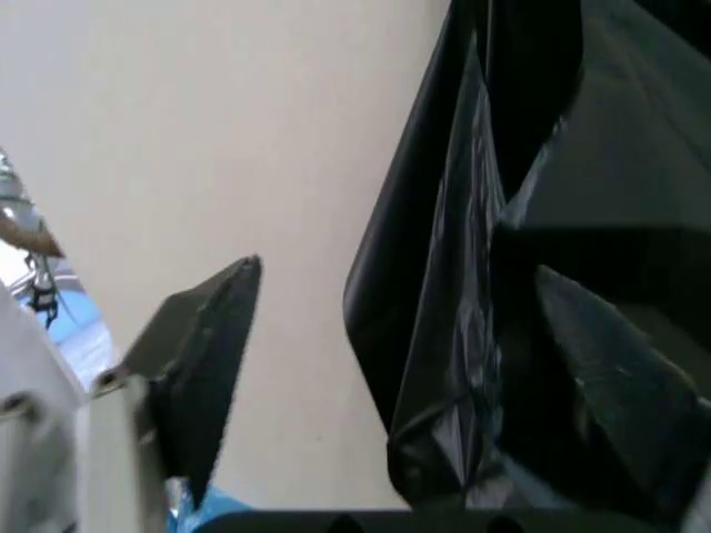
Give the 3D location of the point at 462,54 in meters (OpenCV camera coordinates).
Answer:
(0.059, -0.087, 0.193)

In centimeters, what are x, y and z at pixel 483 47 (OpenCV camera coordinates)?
(6.7, -8.7, 18.4)

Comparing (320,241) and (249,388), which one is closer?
(320,241)

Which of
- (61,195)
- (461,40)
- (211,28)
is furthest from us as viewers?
(61,195)

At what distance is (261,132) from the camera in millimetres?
296

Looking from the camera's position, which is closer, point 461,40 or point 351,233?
point 461,40

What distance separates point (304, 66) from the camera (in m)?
0.26

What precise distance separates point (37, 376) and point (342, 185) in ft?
3.42

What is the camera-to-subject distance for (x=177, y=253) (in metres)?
0.39

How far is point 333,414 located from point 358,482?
8.1 centimetres

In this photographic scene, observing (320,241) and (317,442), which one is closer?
(320,241)

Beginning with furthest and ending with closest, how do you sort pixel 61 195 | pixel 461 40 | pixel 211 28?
pixel 61 195 → pixel 211 28 → pixel 461 40

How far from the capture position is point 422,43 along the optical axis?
228 millimetres

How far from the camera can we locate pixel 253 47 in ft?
0.88

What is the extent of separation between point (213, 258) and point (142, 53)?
5.90 inches

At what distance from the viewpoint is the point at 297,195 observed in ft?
1.01

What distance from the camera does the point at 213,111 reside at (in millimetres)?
303

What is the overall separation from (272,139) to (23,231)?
32.87 inches

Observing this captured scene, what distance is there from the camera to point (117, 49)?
312mm

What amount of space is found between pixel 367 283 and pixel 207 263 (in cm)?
22.1

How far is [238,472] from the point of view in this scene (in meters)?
0.53

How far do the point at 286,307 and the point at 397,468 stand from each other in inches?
6.88

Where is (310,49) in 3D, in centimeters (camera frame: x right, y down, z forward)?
(-3.0, -11.9, 25.5)
